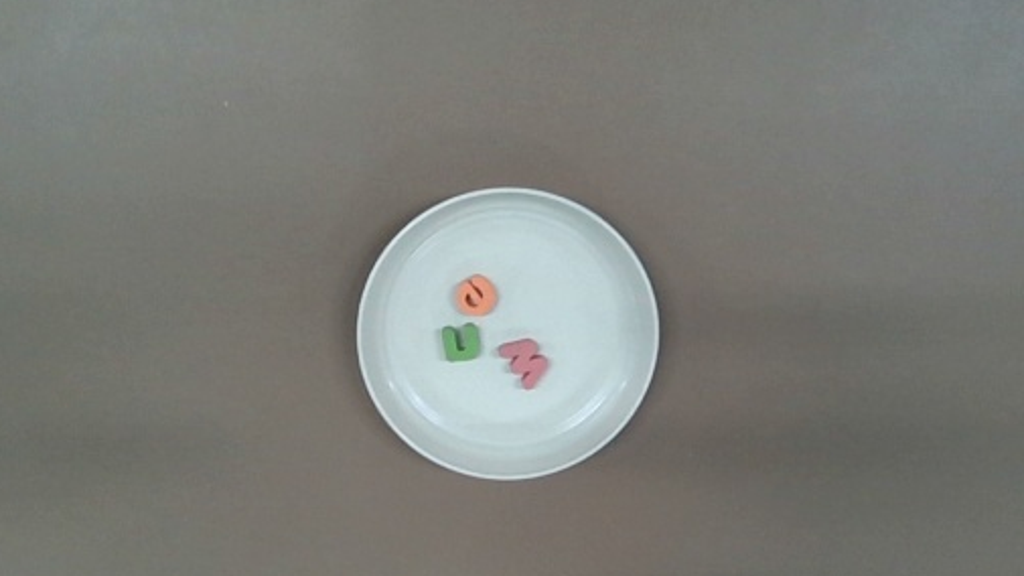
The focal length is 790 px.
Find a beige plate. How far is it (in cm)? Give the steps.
Position in the image: (576, 276)
Edges: (355, 334), (660, 334)
Size in pixels = 660 - 355 = 305 px
Actual size ≈ 20.1 cm
Depth = focal length * actual size / size in pixels = 790 * 20.1 / 305 = 52.1 cm
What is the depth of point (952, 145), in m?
0.51
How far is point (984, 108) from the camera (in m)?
0.50
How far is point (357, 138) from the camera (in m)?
0.50
